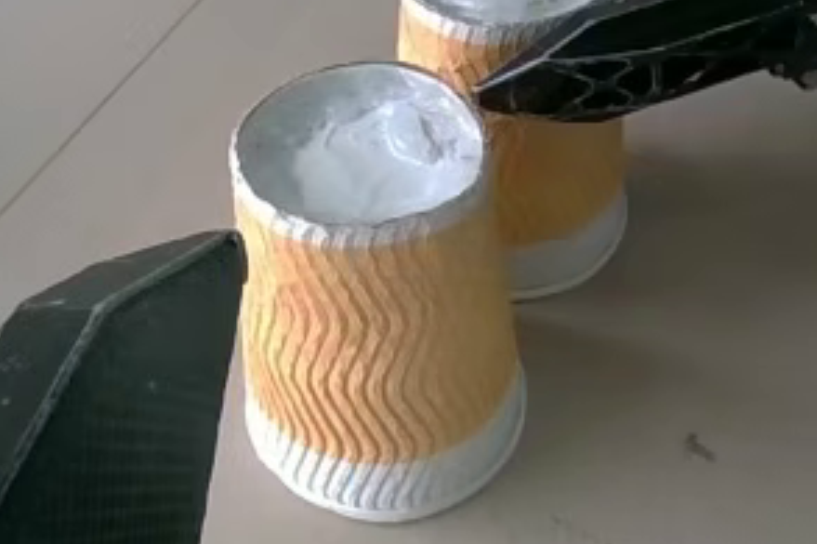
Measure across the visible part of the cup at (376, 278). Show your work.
Real span ≈ 10.3 cm
Opposite edges: (363, 64), (392, 521)
Span in pixels = √((392 − 363)² + (521 − 64)²) = 458 px
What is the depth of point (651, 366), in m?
0.29
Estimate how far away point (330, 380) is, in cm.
22.7
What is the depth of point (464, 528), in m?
0.25
